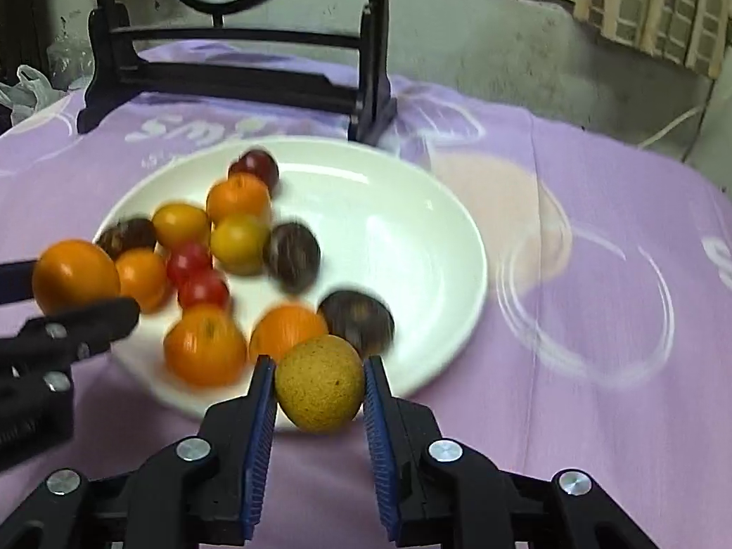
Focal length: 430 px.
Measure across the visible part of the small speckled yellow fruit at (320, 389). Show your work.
Actual size ~ 2.6 cm
Endpoints: (312, 338), (327, 432)
Apparent size = sqrt((327 - 312)**2 + (432 - 338)**2) = 95 px
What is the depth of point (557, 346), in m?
0.235
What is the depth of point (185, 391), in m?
0.201
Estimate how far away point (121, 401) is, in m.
0.217
